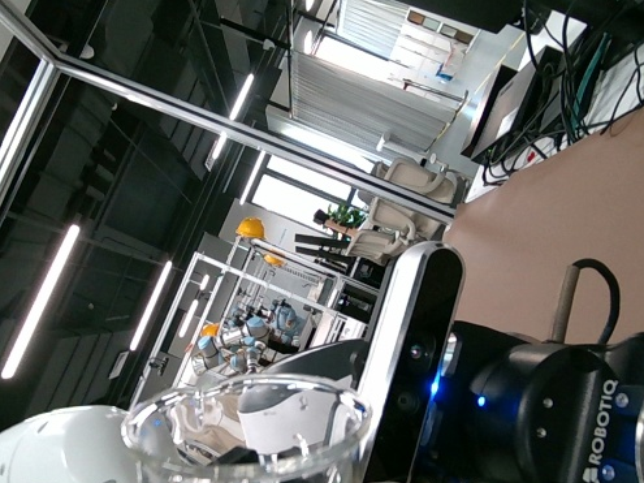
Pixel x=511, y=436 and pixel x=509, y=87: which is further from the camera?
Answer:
Pixel x=509, y=87.
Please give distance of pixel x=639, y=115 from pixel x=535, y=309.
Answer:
26.7 cm.
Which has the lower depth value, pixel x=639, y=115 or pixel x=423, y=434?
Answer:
Pixel x=423, y=434.
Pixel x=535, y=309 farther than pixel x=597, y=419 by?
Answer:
50.0 cm.
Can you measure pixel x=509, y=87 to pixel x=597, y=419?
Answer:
109.8 cm.
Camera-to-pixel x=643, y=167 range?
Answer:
56.8 cm.
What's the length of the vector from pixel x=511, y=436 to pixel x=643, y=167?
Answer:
50.7 cm.
